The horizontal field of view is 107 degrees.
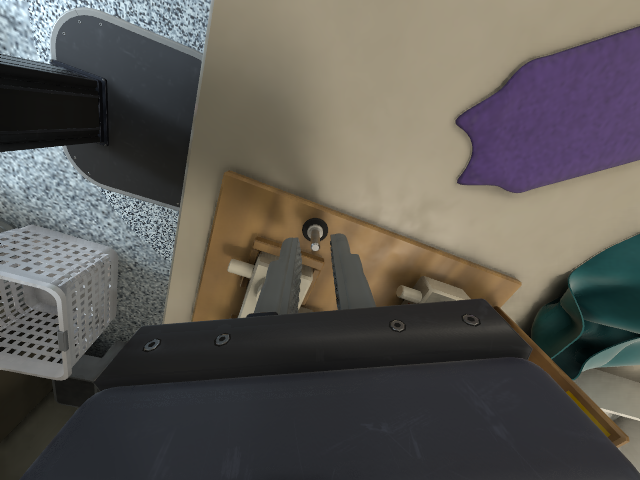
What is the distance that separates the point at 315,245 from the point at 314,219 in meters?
0.03

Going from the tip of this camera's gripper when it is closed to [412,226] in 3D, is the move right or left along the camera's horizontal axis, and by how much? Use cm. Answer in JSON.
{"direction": "right", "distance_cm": 8.2}

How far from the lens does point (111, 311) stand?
128.9 centimetres

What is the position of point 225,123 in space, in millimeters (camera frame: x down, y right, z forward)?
(-80, -65, 165)

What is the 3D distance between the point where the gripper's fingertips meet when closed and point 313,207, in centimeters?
3.7

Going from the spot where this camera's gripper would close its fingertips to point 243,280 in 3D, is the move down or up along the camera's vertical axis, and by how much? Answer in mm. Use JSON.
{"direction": "down", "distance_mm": 29}

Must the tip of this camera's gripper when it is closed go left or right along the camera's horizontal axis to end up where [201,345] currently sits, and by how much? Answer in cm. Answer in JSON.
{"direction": "left", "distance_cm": 3.1}

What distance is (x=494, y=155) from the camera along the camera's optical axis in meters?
0.17

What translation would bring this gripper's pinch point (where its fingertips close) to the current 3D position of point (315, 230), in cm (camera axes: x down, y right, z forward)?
(-1.3, -0.1, 1.9)

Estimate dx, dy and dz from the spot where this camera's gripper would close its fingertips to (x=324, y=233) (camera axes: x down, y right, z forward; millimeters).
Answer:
(-11, 6, 28)

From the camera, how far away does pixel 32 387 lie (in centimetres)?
127.5

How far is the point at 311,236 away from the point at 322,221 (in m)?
0.02

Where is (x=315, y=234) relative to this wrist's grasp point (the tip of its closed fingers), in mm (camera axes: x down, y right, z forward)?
(-10, 0, 13)

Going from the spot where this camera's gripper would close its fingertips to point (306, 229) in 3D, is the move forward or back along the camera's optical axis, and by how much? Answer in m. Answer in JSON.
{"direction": "forward", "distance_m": 0.026}

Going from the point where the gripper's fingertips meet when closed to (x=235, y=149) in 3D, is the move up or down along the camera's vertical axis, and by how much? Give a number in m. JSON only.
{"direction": "up", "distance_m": 0.071}

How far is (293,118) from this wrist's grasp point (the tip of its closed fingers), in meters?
0.09

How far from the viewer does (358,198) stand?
19.2 centimetres

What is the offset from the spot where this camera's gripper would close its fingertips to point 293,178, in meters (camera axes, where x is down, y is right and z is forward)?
(-0.053, -0.017, 0.020)

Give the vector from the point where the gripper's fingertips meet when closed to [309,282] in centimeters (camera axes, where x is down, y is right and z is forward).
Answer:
(2.8, -0.5, 2.6)
